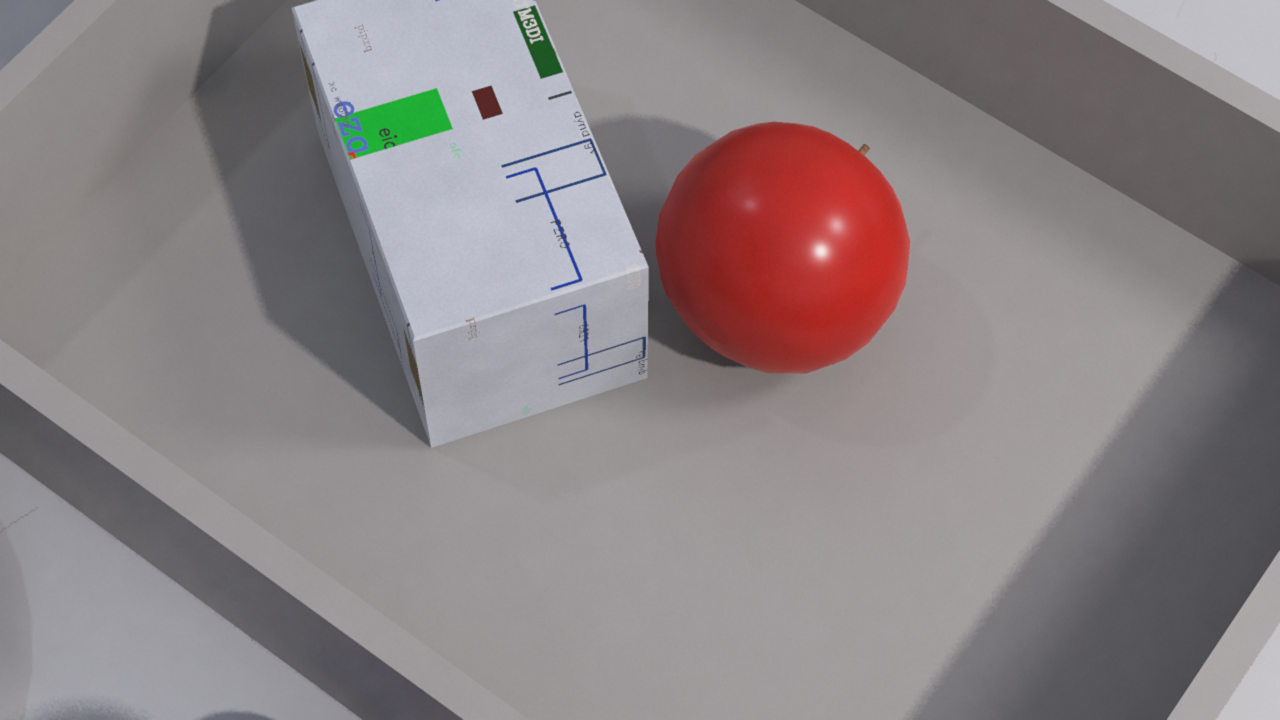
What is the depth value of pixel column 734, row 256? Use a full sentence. Looking through the camera, pixel column 734, row 256 is about 69.5 cm away.
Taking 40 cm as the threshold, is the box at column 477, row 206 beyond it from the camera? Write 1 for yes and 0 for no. 1
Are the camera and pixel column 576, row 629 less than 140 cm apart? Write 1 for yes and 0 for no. 1
